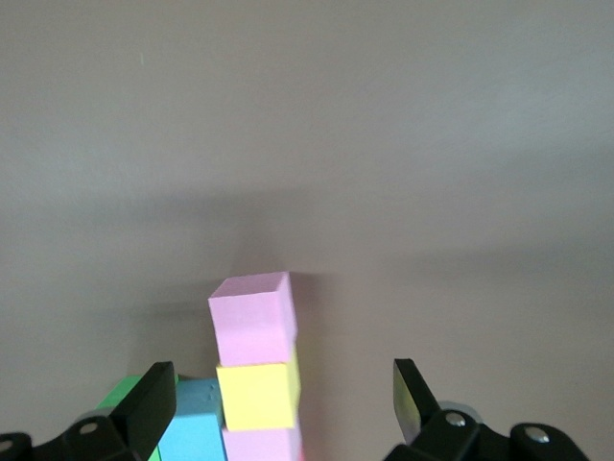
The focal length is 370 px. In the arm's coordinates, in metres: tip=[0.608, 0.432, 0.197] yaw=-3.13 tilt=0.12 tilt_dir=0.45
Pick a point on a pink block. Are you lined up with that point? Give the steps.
Pink block: at (252, 306)
Where the gripper would land: (317, 259)
Offset right in the picture: about -0.050 m
Offset up in the picture: about -0.026 m
Picture right, in the arm's axes = (cos(yaw), sin(yaw)) = (cos(-3.13), sin(-3.13)) = (-1.000, -0.012)
Picture up, in the arm's axes = (-sin(yaw), cos(yaw)) = (0.012, -1.000)
Move = offset right * picture right + offset up * picture up = -0.050 * (-1.000, -0.012) + (-0.026) * (0.012, -1.000) = (0.050, 0.027) m
Goal = tip + move = (0.608, 0.432) + (0.050, 0.027) = (0.658, 0.459) m
Length of the move = sqrt(0.050^2 + 0.027^2) = 0.057 m
Lined up (within 0.02 m)? 0.057 >= 0.02, so no
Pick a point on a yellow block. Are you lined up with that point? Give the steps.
Yellow block: at (261, 394)
Where the gripper would land: (317, 259)
Offset right in the picture: about -0.045 m
Offset up in the picture: about -0.104 m
Picture right, in the arm's axes = (cos(yaw), sin(yaw)) = (cos(-3.13), sin(-3.13)) = (-1.000, -0.012)
Picture up, in the arm's axes = (-sin(yaw), cos(yaw)) = (0.012, -1.000)
Move = offset right * picture right + offset up * picture up = -0.045 * (-1.000, -0.012) + (-0.104) * (0.012, -1.000) = (0.044, 0.105) m
Goal = tip + move = (0.608, 0.432) + (0.044, 0.105) = (0.652, 0.537) m
Length of the move = sqrt(0.044^2 + 0.105^2) = 0.114 m
Lined up (within 0.02 m)? 0.114 >= 0.02, so no
